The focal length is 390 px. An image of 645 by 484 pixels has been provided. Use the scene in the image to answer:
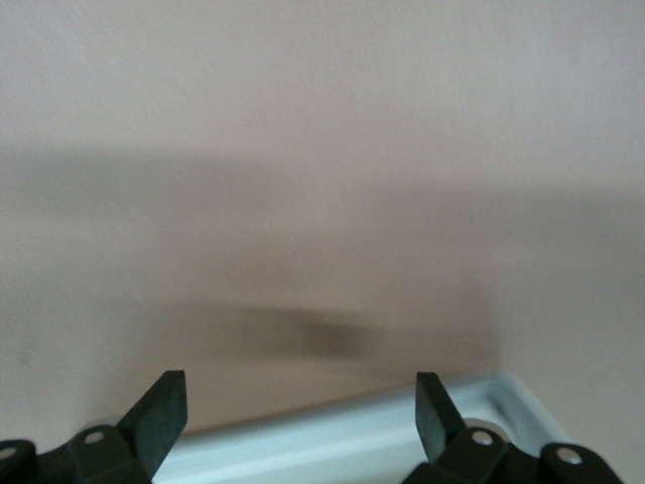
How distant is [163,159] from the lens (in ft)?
0.611

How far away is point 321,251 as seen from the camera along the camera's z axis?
20.3cm

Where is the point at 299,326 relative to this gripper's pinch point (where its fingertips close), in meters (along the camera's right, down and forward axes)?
(-0.004, -0.018, 0.052)

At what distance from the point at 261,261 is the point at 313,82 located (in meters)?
0.091

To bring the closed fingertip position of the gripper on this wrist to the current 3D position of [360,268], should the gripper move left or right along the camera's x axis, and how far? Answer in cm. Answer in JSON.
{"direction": "right", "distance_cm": 2.9}

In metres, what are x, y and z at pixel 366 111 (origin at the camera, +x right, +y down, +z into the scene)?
(0.019, -0.063, 0.182)

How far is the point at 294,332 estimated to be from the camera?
218 millimetres

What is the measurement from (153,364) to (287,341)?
0.079m

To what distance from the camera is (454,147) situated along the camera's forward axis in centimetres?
18.8

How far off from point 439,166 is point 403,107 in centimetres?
3.4

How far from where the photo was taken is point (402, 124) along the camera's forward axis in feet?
0.604

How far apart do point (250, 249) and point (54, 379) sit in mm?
142

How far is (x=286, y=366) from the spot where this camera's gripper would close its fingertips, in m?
0.062

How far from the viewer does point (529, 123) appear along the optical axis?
18.5 cm

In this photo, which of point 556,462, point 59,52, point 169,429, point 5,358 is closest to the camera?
point 556,462

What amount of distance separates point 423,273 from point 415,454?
0.336 ft

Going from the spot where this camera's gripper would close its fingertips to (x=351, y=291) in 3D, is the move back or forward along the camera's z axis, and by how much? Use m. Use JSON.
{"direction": "forward", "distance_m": 0.047}

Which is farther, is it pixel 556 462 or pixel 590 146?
pixel 590 146

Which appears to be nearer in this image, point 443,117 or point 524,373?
point 443,117

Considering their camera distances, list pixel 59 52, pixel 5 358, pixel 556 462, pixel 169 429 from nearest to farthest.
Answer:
pixel 556 462 < pixel 169 429 < pixel 59 52 < pixel 5 358

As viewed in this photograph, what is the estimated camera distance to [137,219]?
19.5 centimetres

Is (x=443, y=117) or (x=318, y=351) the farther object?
(x=318, y=351)

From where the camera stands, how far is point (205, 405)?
0.232 metres

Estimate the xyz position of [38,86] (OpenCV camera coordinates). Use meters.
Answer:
(-0.130, -0.072, 0.175)

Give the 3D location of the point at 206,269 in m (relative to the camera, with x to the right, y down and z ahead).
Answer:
(-0.063, 0.012, 0.205)

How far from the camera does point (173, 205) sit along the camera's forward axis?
0.193 metres

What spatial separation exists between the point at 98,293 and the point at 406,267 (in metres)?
0.165
